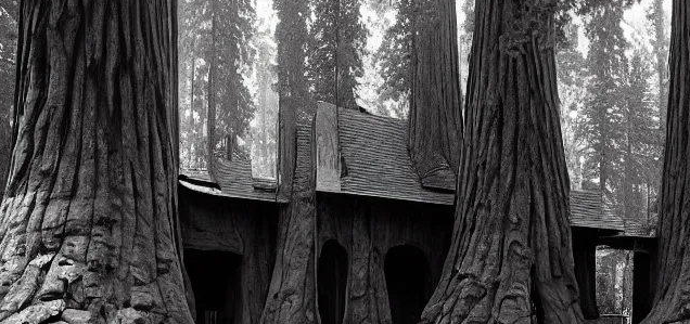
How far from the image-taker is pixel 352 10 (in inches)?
1311

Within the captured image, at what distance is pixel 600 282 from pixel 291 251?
26996mm

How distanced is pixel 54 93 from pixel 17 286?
2.48 metres

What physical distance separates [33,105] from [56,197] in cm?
130

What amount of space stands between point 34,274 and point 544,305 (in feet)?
29.0

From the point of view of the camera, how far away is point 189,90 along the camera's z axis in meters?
56.7

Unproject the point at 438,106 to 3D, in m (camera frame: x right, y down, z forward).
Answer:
(2.48, -1.46, 22.59)

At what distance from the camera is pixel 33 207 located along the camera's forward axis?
10.5 m

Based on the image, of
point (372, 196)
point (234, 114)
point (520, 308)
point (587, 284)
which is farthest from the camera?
point (234, 114)

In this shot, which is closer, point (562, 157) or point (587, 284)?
point (562, 157)

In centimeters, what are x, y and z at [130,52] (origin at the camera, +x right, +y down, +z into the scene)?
(-275, -141, 1123)

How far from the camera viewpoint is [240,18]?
42231mm

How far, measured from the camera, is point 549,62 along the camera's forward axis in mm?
16594

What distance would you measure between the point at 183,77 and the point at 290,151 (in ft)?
131

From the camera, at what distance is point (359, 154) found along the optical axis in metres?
19.6

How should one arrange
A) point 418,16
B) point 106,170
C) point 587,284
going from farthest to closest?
point 418,16
point 587,284
point 106,170

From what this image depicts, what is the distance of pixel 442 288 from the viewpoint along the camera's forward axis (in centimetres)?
1528

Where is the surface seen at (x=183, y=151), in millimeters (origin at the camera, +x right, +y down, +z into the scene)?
(-11123, -758, 60292)

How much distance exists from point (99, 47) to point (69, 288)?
10.2ft

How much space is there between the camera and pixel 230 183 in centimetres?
1842

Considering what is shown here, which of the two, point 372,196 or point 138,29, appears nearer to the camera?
point 138,29

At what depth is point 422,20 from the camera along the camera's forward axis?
2588 centimetres

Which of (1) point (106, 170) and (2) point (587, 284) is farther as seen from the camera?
(2) point (587, 284)
